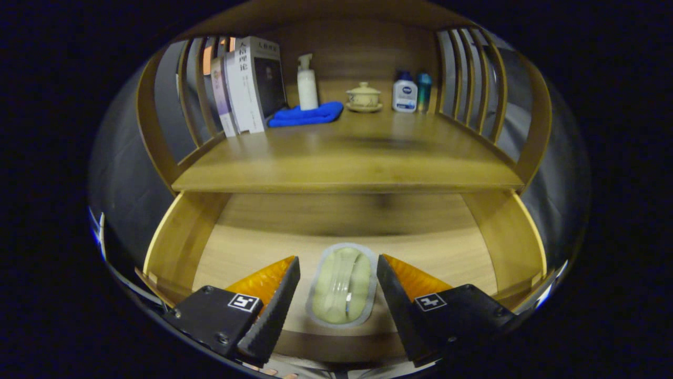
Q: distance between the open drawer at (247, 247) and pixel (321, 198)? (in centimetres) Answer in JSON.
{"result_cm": 16.2}
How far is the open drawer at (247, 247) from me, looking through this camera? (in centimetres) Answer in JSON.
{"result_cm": 22.0}
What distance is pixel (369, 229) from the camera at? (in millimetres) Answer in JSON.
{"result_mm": 243}
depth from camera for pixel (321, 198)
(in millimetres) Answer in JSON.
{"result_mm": 301}
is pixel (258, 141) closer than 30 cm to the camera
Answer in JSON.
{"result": true}
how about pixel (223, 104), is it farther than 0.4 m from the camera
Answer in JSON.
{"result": false}
